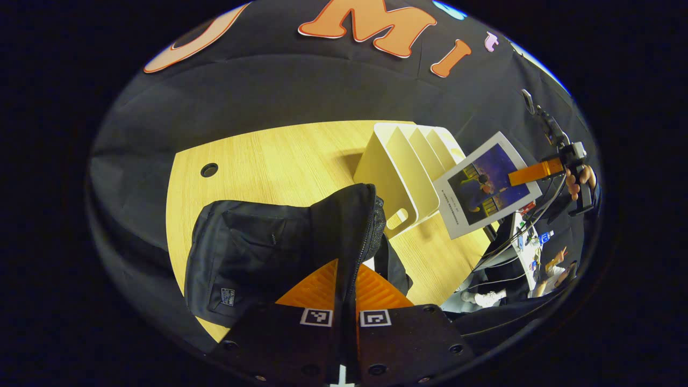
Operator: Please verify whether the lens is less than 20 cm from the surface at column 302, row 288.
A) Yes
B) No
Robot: A
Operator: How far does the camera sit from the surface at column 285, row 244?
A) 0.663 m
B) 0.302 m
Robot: B
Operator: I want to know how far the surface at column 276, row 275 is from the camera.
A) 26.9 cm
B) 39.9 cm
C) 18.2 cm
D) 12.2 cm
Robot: A
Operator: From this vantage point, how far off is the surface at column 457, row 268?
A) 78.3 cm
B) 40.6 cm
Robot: B
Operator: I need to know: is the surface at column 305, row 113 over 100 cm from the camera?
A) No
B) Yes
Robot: A
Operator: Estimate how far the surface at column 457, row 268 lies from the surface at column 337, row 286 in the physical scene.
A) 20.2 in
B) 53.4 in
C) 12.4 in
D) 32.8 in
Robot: A
